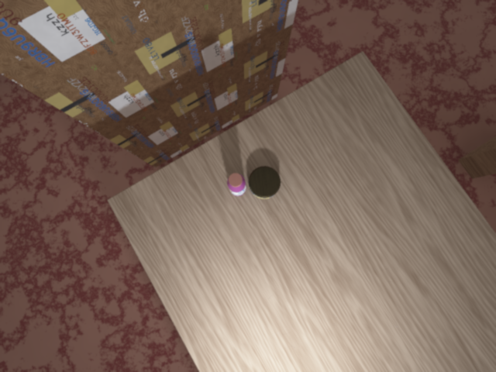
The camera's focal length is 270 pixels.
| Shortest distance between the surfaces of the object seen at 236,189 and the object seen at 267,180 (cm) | 0.8 |
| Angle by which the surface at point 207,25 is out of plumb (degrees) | 0 |
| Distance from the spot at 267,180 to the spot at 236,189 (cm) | 11.2 |
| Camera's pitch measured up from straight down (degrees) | 8 |
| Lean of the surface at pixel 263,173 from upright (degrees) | 90 |
